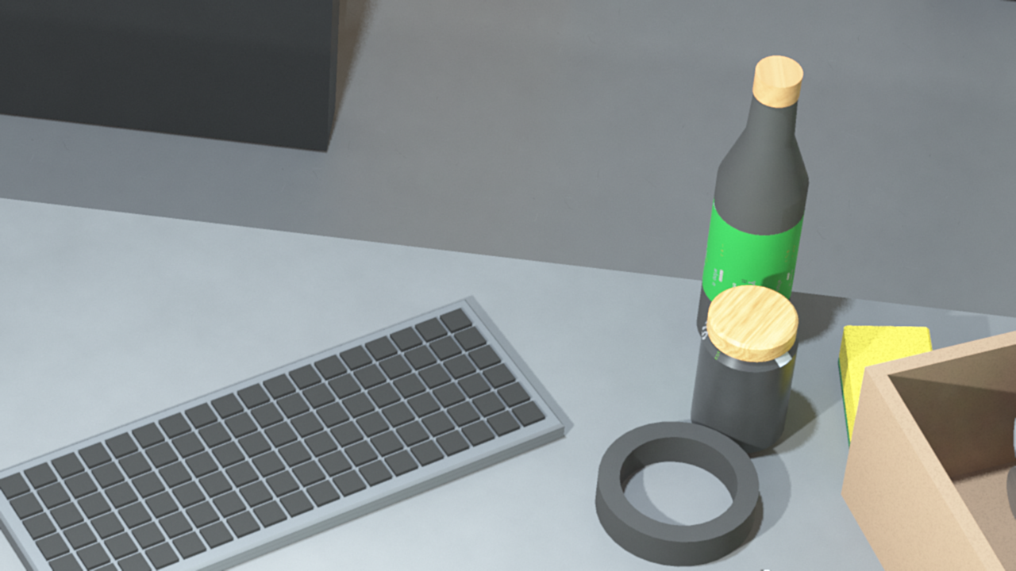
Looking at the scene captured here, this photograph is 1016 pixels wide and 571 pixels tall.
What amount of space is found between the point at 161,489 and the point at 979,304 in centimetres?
125.1

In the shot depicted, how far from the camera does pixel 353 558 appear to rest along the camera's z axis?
2.40m

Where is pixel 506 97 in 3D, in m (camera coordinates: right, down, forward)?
(-0.001, -0.179, 3.630)

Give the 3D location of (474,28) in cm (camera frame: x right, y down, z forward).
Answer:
(-3.3, -25.0, 369.7)

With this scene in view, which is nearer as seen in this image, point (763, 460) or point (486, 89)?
point (763, 460)

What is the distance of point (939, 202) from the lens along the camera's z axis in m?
3.56

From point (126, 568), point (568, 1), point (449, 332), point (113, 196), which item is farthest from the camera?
point (568, 1)

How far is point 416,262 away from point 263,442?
21.2 cm

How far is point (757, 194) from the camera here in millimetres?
2444

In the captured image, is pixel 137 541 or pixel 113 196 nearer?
pixel 137 541

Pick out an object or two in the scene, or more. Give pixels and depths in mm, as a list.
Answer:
- keyboard (280, 454): 2438 mm

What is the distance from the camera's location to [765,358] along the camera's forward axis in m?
2.42

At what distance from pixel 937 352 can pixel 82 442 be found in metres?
0.55

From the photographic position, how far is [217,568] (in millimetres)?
2380

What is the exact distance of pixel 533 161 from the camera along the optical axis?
3569 millimetres

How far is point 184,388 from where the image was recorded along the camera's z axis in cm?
249.4

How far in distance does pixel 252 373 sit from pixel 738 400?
0.32m

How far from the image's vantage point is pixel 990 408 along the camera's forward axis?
8.005ft
